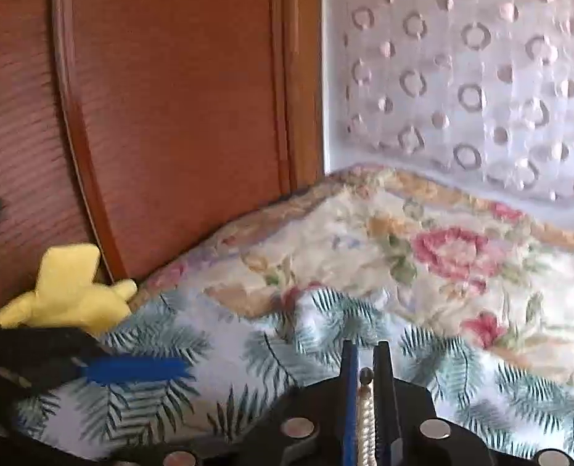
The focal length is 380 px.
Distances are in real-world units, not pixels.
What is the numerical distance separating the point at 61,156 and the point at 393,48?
1.691m

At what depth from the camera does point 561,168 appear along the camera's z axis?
146.4 centimetres

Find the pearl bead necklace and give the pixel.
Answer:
[365,430]

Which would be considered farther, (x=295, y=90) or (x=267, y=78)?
(x=295, y=90)

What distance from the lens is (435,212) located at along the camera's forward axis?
115.8 cm

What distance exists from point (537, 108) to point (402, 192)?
0.909 metres

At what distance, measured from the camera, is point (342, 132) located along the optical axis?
2.247m

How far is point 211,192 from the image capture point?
1.148 metres

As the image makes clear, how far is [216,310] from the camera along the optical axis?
435 mm

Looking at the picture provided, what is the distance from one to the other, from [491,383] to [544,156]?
1.439m

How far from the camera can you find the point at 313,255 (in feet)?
3.186

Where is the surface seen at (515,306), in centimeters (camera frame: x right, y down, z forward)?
(51.5, 16.5, 74.0)

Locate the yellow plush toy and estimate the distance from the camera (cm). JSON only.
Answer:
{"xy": [68, 289], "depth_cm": 59.3}

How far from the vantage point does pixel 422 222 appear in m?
1.115

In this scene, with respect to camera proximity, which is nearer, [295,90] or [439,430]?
[439,430]

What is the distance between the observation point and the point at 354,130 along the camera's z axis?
2186 millimetres

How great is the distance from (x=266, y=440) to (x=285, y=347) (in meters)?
0.308

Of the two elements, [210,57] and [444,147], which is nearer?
[210,57]

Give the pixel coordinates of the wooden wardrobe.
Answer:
(59, 61)

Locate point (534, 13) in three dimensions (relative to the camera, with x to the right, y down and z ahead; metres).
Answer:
(1.047, -1.044, 1.244)
